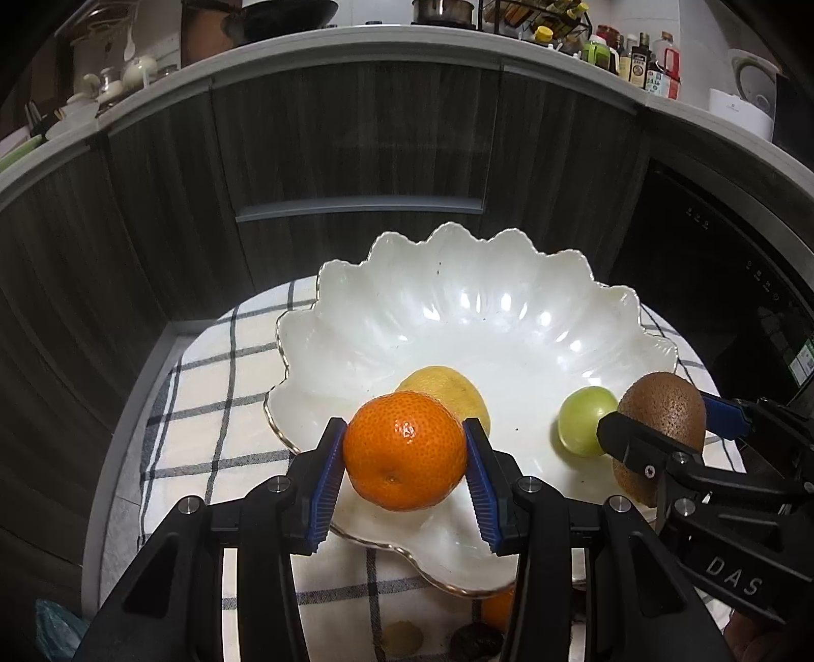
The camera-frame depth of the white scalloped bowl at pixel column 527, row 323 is 27.7 centimetres.
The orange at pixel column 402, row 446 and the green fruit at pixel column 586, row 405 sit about 13.9 centimetres from each other.
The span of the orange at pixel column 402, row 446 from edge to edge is 4.2 centimetres.
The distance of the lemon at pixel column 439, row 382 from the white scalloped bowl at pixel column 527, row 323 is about 14.9 centimetres.
